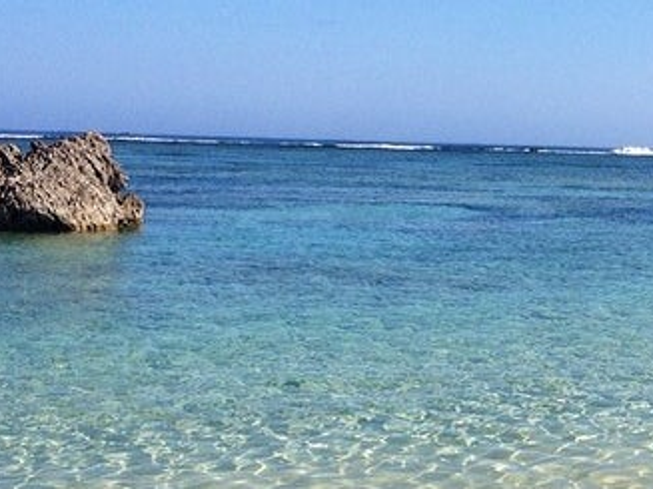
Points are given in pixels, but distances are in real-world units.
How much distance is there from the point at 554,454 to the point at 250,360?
3.88m

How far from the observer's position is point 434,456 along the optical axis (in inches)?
350

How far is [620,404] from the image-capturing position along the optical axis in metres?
10.5

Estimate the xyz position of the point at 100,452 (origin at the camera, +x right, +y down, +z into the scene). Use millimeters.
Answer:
(-1577, 1452, 8841)

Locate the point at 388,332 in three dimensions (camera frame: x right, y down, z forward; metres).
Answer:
(0.68, 0.96, 13.80)

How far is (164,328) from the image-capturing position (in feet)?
45.4

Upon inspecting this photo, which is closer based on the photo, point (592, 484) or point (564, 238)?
point (592, 484)

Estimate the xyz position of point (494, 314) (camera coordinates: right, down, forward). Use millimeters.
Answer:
(2028, 845, 15233)

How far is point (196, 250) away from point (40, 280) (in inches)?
207

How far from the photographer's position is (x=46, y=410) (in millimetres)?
9974

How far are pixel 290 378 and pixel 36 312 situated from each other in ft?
15.3

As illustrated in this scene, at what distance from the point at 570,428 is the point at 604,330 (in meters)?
4.67

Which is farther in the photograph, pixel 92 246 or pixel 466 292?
pixel 92 246

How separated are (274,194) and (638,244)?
64.9ft

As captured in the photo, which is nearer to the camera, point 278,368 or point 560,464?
point 560,464

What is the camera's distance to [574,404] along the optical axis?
10506 millimetres

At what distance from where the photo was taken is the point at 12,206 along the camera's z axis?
24563mm

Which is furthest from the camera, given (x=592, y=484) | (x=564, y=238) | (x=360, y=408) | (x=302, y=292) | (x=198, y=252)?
(x=564, y=238)

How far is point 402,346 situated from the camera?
42.5ft

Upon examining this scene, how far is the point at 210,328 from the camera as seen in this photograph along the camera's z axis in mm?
13884

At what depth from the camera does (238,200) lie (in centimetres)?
3948

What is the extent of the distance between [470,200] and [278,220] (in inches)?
582

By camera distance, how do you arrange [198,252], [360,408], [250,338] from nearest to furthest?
[360,408] < [250,338] < [198,252]
